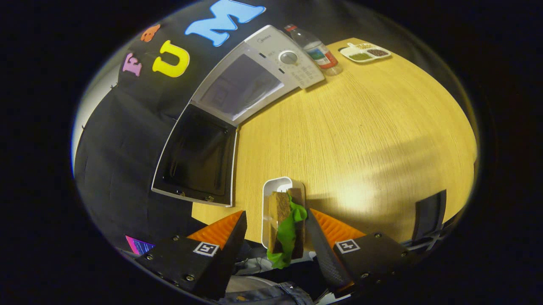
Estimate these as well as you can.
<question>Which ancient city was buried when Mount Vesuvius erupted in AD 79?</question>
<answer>Pompeii</answer>
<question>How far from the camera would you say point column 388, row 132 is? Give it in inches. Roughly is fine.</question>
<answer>7</answer>
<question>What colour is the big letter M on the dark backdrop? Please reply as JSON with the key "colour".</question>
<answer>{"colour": "blue"}</answer>
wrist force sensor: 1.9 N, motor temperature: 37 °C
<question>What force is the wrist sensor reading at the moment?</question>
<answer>1.9 N</answer>
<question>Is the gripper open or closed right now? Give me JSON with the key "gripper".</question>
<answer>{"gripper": "open"}</answer>
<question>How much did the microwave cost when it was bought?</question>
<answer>I can't tell its price from a photo.</answer>
